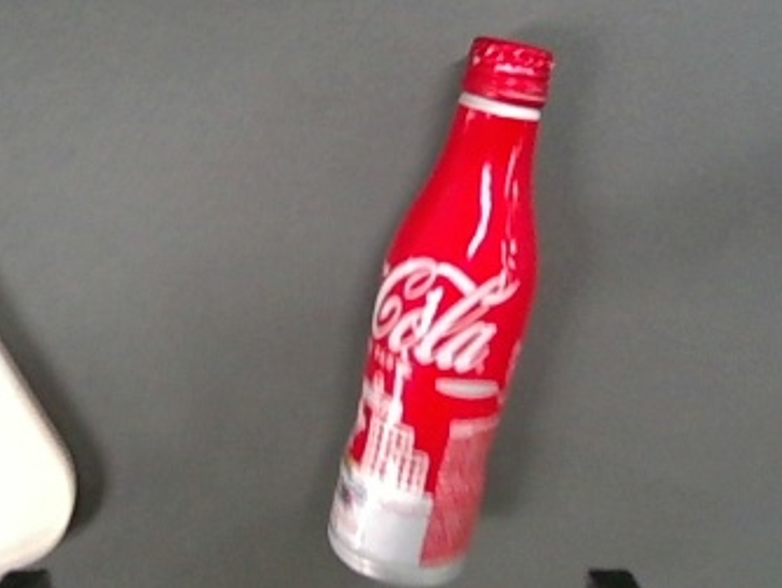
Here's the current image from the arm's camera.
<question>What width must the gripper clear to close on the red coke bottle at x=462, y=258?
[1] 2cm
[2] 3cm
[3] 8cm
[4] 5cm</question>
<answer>4</answer>
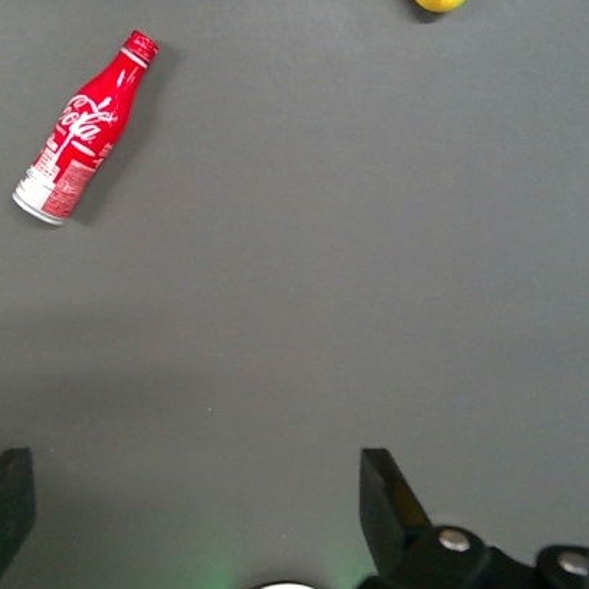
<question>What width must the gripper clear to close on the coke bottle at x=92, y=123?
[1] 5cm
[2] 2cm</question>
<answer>1</answer>
